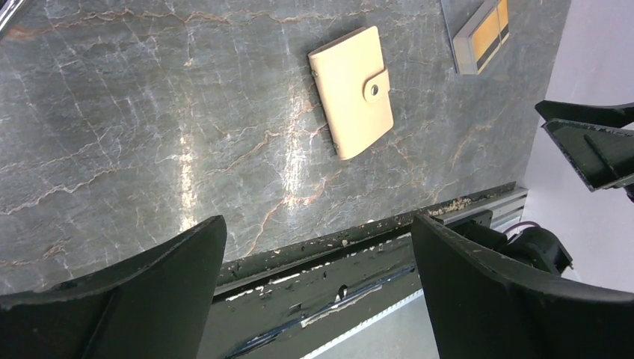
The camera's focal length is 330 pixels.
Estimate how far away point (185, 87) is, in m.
0.22
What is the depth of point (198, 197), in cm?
24.7
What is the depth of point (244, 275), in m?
0.30
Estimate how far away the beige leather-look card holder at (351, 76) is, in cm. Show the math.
True size ≈ 10.5 cm
Opposite edges: (340, 37), (373, 142)
Size in the image = √((373 - 340)² + (142 - 37)²) = 110 px
Depth = focal length × true size / size in the image = 330 × 10.5 / 110 = 31.5 cm
